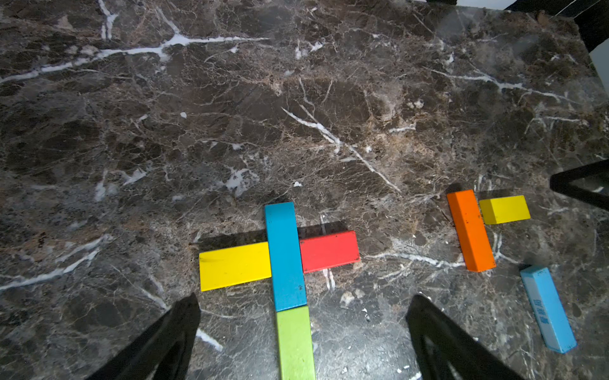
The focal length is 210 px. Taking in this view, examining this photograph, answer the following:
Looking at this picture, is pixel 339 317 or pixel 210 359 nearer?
pixel 210 359

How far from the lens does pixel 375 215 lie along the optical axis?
9.70 inches

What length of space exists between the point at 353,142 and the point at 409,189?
0.09 m

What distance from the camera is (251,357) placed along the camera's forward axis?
189 mm

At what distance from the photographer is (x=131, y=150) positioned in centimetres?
20.3

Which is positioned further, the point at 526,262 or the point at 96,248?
the point at 526,262

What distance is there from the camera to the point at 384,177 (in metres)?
0.26

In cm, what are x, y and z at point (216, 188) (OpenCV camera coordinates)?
(-8.3, 0.4, 21.3)

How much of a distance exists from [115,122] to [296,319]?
24.3 cm

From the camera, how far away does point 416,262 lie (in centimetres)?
24.5

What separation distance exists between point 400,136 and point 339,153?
0.09 meters

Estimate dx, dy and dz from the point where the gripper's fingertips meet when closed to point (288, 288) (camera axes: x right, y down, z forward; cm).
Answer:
(-1.0, 3.8, 9.9)

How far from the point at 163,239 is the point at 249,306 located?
0.318ft

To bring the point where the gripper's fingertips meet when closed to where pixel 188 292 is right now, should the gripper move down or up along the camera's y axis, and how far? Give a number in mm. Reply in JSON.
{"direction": "down", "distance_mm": 40}

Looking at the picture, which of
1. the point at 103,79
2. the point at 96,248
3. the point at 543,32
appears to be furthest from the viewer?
the point at 543,32

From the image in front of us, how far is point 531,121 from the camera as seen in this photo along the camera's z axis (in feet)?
1.13

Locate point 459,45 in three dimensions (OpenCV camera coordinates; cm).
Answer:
(25.9, -21.0, 34.4)

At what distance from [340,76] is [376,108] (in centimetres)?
6.0

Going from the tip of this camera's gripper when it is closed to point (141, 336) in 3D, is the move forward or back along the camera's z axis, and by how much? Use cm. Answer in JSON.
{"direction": "back", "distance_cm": 2.5}

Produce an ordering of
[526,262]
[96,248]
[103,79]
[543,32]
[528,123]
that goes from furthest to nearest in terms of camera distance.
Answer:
1. [543,32]
2. [528,123]
3. [526,262]
4. [103,79]
5. [96,248]

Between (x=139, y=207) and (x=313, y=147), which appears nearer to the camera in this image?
(x=139, y=207)

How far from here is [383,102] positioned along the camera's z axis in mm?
284

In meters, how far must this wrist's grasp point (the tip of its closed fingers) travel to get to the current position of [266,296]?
0.12

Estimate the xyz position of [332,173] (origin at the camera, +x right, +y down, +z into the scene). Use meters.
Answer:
(0.038, -0.012, 0.245)

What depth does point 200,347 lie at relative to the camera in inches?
7.18

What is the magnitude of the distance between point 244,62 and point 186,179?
5.61 inches

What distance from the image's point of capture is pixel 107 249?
0.18 meters
